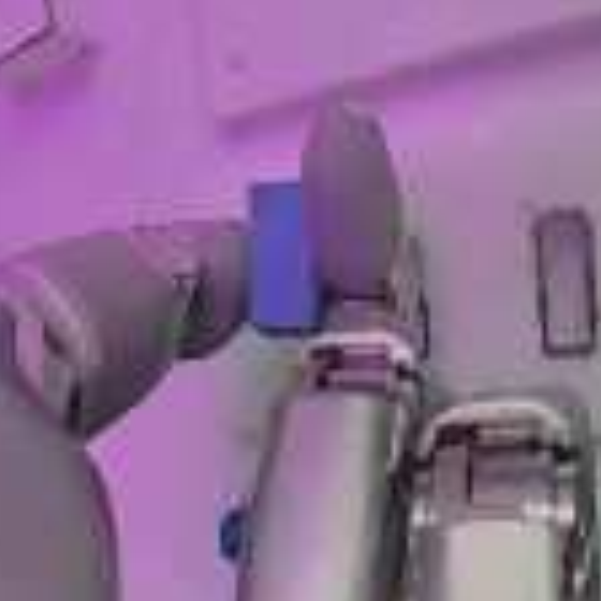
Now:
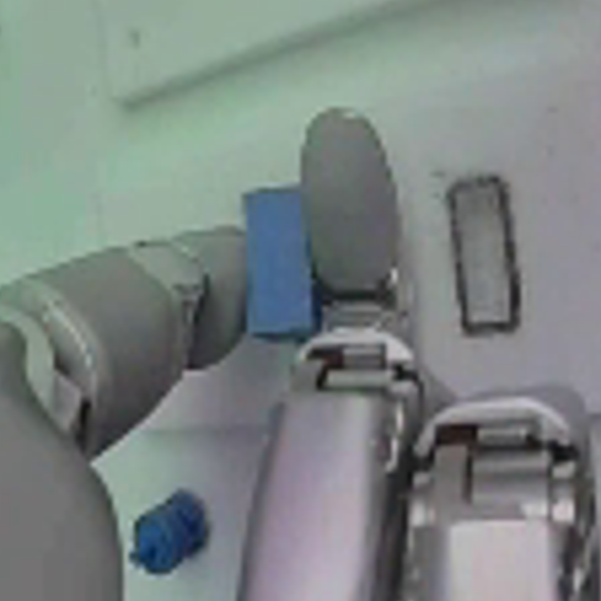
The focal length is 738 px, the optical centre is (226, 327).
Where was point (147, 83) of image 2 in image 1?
[252, 107]
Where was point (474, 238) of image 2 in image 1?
[557, 267]
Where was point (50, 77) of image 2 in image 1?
[155, 95]
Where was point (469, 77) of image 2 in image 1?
[556, 118]
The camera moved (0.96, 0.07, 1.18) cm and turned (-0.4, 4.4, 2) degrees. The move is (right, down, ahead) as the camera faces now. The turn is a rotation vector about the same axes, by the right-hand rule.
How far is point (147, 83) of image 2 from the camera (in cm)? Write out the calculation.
Same point in image 1: (252, 107)
Lens distortion: too large to triangulate
Depth by eye ≈ 17.0 cm
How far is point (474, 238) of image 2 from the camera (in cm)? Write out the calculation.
Same point in image 1: (557, 267)
Lens distortion: too large to triangulate
Depth by eye ≈ 13.5 cm
